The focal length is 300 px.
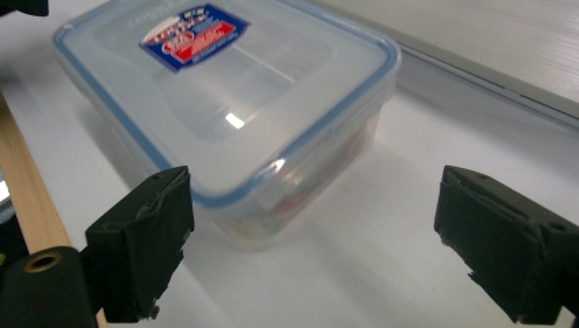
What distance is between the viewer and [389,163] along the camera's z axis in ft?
0.610

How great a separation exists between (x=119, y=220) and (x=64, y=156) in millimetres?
209

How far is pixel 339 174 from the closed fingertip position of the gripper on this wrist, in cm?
7.8

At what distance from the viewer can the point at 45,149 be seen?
23.0 centimetres

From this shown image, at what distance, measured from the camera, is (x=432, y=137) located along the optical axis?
0.192 meters

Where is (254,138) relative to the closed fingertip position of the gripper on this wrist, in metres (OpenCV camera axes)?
(-0.023, -0.017, 0.011)

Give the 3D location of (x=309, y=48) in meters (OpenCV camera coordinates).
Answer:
(0.010, -0.057, 0.148)

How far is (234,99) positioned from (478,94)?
6.78 inches

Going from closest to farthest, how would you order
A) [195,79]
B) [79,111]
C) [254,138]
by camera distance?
[254,138] → [195,79] → [79,111]

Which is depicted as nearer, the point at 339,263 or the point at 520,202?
the point at 520,202

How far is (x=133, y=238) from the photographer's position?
0.205 ft

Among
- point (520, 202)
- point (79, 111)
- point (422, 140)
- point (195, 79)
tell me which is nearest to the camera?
point (520, 202)

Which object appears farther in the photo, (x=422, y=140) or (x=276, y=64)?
(x=422, y=140)

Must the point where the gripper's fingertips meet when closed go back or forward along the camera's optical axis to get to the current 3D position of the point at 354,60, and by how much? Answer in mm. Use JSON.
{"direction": "forward", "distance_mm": 29}

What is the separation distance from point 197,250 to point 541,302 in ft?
0.505

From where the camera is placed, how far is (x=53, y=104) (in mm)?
259

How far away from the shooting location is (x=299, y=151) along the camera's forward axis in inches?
4.69

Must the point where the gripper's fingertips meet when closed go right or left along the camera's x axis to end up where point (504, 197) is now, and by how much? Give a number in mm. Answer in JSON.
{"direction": "right", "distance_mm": 44}

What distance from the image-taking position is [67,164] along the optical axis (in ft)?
0.716

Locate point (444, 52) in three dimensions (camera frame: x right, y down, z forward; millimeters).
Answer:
(113, -80, 214)

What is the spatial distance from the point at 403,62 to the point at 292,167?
16.3 centimetres

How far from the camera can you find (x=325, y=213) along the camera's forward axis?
0.174 metres

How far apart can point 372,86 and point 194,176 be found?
3.37 inches

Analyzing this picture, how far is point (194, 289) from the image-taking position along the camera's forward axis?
0.525ft

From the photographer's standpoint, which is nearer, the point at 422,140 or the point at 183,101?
the point at 183,101

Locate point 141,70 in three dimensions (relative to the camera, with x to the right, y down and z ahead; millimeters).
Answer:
(-77, -48, 153)

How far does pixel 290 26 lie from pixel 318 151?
0.250ft
